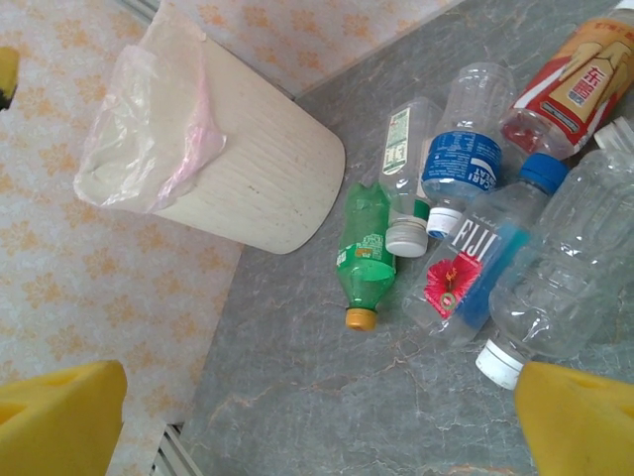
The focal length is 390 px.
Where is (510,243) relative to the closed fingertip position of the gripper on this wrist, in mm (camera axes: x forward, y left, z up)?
(180, -134, 29)

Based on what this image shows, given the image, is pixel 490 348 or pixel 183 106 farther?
pixel 183 106

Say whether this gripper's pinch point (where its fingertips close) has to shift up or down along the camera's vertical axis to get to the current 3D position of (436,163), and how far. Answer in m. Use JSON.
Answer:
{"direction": "up", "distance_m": 0.098}

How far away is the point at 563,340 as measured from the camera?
0.233 m

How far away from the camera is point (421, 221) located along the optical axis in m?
0.371

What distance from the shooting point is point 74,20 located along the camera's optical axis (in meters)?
0.673

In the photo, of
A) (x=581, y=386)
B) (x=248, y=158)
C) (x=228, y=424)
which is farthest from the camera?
(x=228, y=424)

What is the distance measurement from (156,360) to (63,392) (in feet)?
2.421

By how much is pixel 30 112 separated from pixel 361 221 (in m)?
0.596

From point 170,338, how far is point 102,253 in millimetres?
205

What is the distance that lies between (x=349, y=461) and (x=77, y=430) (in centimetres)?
35.4

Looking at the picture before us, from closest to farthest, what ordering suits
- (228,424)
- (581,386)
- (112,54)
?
(581,386), (228,424), (112,54)

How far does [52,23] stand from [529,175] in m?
0.780

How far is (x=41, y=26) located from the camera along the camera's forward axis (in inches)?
25.38

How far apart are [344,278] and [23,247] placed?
1.808 ft

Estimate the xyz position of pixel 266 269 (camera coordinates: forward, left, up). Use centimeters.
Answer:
(64.9, 9.0, -5.8)

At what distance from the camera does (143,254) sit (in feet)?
2.376

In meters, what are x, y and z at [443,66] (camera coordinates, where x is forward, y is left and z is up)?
(0.481, -0.153, 0.209)

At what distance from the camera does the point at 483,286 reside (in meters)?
0.281

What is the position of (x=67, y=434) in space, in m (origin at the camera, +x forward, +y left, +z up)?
(0.074, 0.049, -0.038)

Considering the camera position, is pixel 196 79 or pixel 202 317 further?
pixel 202 317

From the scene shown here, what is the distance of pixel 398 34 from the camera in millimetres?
617

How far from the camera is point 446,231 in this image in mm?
331

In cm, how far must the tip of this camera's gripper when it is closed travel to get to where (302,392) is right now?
40.0

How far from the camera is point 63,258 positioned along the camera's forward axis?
2.134 ft

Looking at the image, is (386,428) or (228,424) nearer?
(386,428)

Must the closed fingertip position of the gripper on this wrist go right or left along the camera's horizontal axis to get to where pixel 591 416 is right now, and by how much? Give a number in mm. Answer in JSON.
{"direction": "right", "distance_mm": 48}
